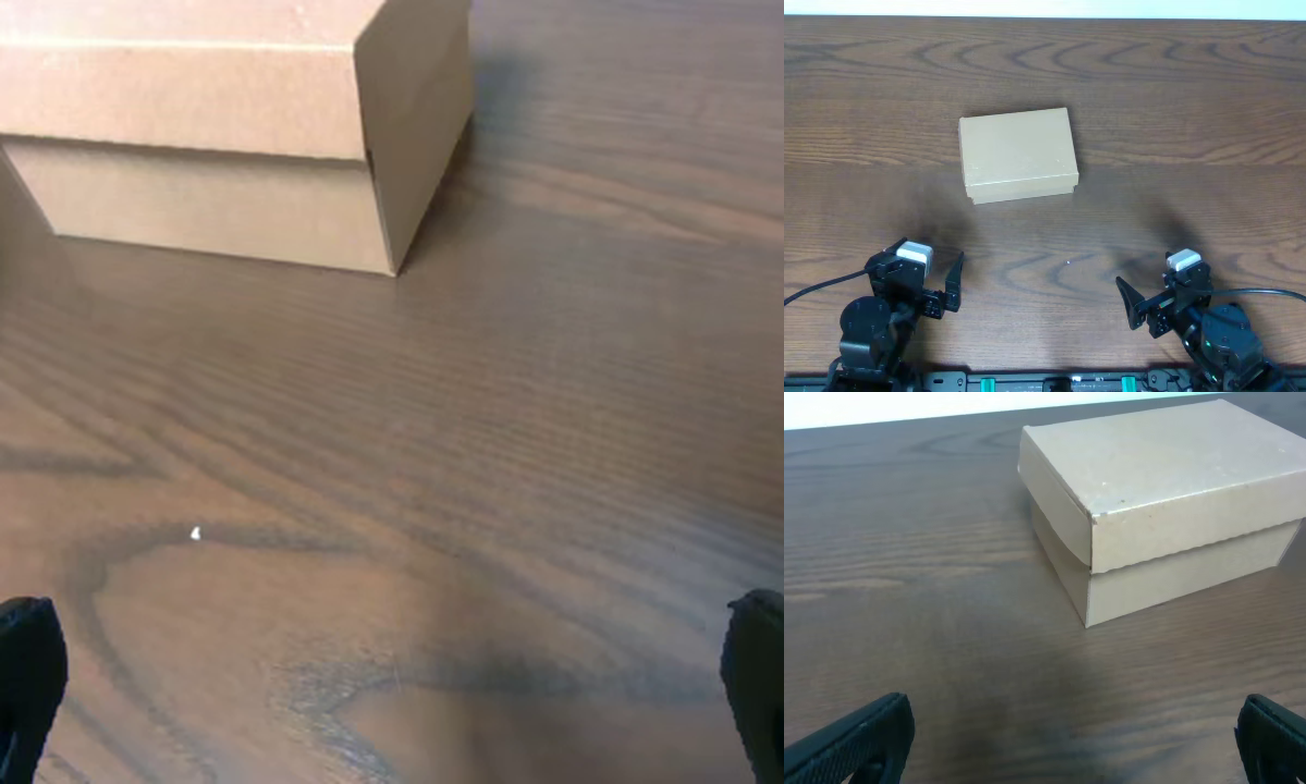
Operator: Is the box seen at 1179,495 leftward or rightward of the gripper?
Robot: right
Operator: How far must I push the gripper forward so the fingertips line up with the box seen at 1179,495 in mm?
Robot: 139
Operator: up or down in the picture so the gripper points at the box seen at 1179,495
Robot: up
